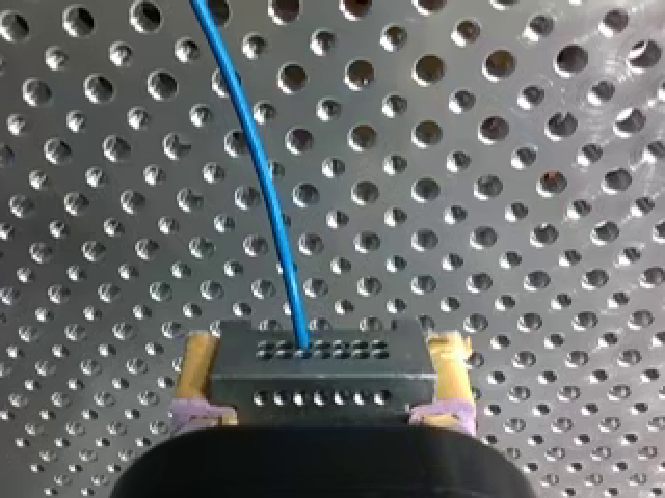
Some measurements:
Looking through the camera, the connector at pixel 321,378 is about 0.105 m away.
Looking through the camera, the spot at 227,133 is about 0.200 m away.
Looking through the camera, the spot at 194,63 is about 0.188 m away.
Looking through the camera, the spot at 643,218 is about 0.212 m away.
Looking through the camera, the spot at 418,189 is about 0.213 m away.
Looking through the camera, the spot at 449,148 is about 0.200 m away.
